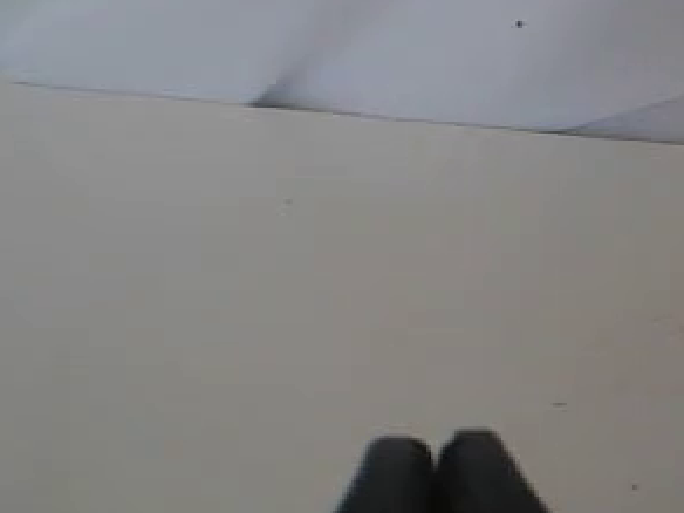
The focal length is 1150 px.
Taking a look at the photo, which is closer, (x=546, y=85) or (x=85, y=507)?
(x=85, y=507)

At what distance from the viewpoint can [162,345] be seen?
44.3 centimetres

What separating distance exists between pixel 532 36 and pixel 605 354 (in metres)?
0.246

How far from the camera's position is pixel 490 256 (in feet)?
1.719

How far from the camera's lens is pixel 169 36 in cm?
64.6

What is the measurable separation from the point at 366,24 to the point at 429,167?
95 millimetres

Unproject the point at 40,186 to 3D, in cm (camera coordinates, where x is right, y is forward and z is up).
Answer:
(-14.0, 55.1, 3.3)

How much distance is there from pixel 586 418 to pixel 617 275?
117mm

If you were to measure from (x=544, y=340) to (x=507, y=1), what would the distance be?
0.793 ft

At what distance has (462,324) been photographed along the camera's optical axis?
470 millimetres

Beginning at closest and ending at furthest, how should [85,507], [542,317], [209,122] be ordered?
1. [85,507]
2. [542,317]
3. [209,122]

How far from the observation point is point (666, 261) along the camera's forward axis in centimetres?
53.6

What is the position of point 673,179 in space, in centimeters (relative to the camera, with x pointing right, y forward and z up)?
(18.2, 62.3, 4.3)

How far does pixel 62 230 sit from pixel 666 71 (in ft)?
1.157

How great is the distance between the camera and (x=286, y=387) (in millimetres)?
424

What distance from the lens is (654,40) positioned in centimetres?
64.3

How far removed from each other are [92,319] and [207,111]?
0.216m

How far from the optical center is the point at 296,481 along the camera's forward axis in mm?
380

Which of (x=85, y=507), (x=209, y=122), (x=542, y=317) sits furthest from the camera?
(x=209, y=122)

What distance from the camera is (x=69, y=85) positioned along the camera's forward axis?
66.3cm

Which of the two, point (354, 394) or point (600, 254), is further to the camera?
point (600, 254)

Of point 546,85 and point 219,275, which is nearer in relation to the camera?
point 219,275

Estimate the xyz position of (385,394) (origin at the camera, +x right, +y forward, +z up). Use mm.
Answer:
(16, 425, -51)
